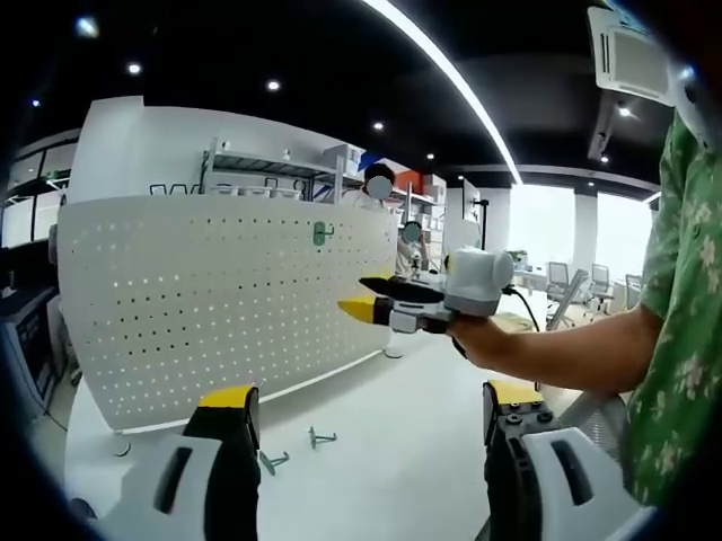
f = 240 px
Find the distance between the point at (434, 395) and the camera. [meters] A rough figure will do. 0.45 m
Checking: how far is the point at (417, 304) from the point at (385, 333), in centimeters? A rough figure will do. 40 cm
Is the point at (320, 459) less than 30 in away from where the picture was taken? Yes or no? Yes
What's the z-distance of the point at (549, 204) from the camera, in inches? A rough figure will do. 162 in
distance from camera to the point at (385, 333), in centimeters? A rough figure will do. 65 cm
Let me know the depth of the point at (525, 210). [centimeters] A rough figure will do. 452 cm
